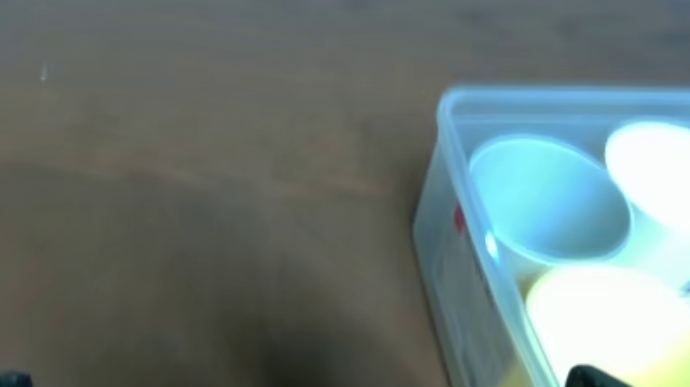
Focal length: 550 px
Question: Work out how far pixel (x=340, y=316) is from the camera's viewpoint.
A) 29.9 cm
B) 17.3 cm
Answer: A) 29.9 cm

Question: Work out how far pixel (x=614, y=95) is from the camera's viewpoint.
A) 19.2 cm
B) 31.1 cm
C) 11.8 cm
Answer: B) 31.1 cm

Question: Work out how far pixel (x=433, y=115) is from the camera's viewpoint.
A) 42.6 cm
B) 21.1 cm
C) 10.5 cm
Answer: A) 42.6 cm

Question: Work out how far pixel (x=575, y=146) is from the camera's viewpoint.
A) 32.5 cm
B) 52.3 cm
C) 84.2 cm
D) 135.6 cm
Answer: A) 32.5 cm

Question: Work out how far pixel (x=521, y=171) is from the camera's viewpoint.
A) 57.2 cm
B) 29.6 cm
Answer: B) 29.6 cm

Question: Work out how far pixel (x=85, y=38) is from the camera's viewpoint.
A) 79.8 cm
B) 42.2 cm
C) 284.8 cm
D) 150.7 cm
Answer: B) 42.2 cm

